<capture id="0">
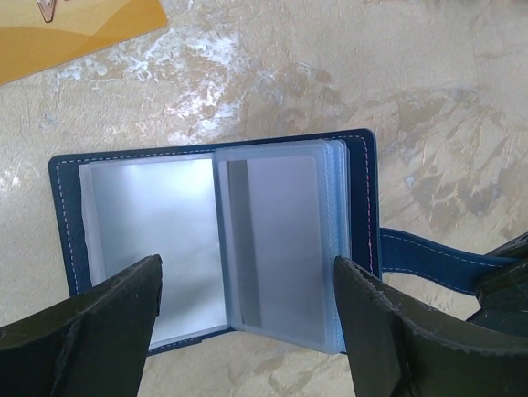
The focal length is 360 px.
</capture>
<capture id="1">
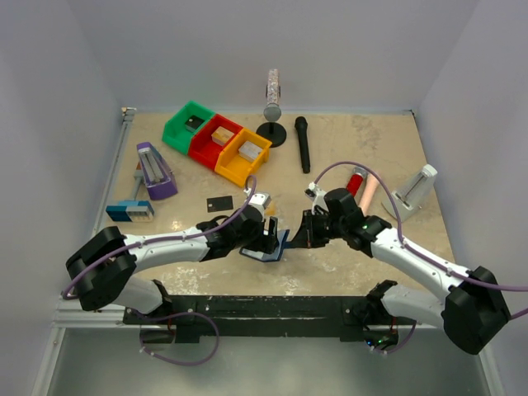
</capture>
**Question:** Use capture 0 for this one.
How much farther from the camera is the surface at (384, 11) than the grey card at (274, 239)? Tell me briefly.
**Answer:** The surface at (384, 11) sits 5.2 cm further back.

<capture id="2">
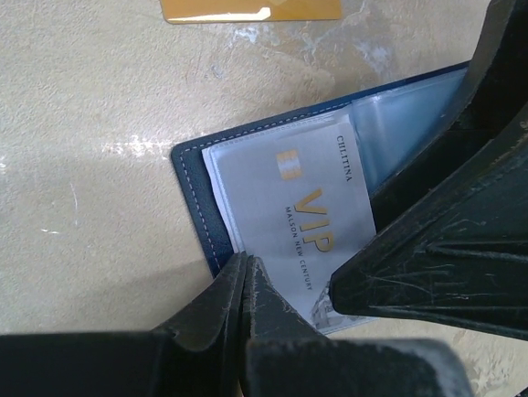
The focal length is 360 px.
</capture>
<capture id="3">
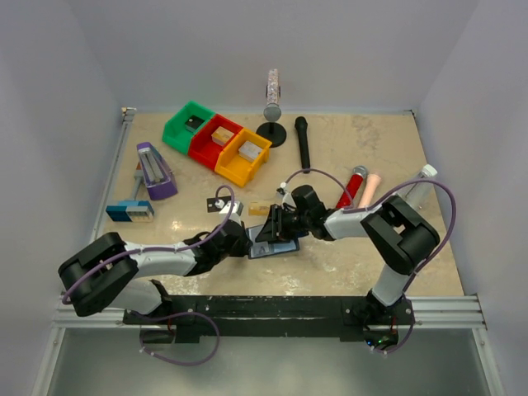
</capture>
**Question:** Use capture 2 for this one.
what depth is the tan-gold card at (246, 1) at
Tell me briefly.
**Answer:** It's roughly 15.1 cm from the lens.

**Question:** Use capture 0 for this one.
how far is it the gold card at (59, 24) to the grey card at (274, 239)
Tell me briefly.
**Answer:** Around 13.4 cm, point to point.

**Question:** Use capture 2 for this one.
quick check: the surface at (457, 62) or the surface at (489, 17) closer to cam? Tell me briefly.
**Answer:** The surface at (489, 17).

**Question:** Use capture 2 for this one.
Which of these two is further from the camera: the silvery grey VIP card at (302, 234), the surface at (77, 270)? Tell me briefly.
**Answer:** I'd go with the silvery grey VIP card at (302, 234).

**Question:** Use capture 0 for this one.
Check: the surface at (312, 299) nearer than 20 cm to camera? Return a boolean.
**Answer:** True

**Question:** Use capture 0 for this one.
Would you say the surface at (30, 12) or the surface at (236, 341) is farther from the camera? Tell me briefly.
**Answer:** The surface at (236, 341) sits farther back.

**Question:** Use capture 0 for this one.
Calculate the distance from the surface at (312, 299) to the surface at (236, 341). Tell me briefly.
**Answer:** My estimate is 6.7 cm.

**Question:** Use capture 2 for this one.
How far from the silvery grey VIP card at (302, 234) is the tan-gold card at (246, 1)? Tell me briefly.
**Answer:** Looks like 10.1 cm.

